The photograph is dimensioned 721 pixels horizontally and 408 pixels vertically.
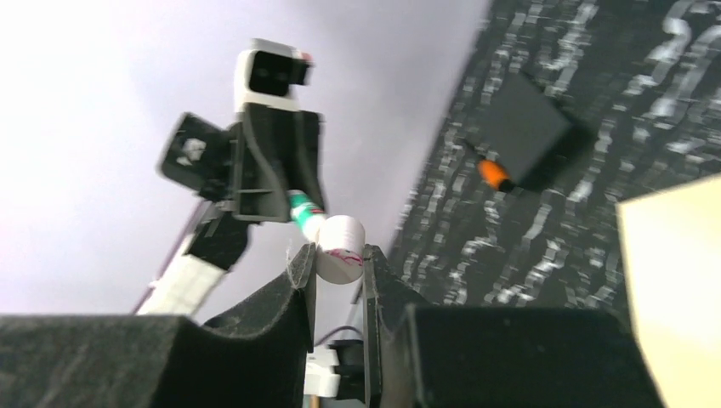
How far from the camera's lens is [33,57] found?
0.596 m

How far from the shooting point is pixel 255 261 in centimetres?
81.5

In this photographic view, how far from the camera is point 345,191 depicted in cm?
81.1

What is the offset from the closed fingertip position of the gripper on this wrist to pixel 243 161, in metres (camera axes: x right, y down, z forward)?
(-0.092, -0.057, 0.163)

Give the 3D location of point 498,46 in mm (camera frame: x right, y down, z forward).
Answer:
(241, -283, 642)

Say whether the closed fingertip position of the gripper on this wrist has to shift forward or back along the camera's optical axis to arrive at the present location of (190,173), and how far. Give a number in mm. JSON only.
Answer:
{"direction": "forward", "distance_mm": 228}

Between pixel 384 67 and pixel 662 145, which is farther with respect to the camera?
pixel 384 67

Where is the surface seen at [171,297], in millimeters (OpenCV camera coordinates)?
(-223, 105, 431)

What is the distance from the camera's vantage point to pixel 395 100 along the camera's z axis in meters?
0.769

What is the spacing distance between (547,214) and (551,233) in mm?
26

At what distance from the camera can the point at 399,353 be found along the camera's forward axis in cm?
4.9

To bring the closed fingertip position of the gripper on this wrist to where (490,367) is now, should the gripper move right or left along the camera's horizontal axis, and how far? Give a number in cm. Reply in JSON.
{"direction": "right", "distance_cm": 1.9}

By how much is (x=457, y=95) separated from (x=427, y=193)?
0.202 m

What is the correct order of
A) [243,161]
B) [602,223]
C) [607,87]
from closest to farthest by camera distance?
[243,161] → [602,223] → [607,87]

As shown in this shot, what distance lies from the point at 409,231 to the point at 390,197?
107 mm

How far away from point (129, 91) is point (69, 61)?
9.5 cm

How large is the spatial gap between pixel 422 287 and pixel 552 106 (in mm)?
366

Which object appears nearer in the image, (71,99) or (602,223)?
(602,223)

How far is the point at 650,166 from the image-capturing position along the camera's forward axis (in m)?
0.358

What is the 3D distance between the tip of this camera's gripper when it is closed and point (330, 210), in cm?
66.9

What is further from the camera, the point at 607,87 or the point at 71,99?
the point at 71,99

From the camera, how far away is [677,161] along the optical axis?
1.108 ft

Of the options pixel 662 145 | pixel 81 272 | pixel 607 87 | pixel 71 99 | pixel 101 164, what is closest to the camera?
pixel 662 145

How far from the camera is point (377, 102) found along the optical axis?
2.496 feet

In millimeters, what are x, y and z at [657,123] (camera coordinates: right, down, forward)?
(294, -84, 362)

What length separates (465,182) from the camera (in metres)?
0.630

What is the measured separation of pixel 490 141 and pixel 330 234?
47.0cm
